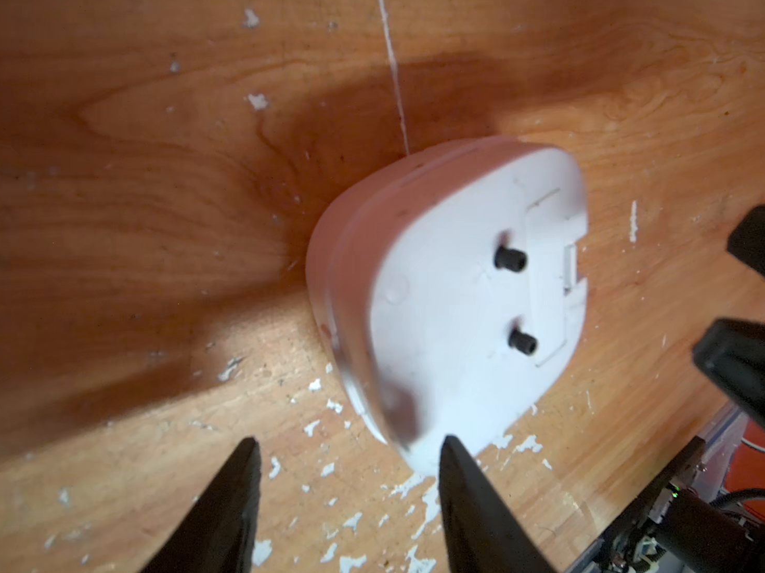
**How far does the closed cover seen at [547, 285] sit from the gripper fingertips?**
7.9 cm

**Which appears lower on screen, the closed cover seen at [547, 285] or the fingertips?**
the fingertips

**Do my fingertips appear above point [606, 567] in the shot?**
yes

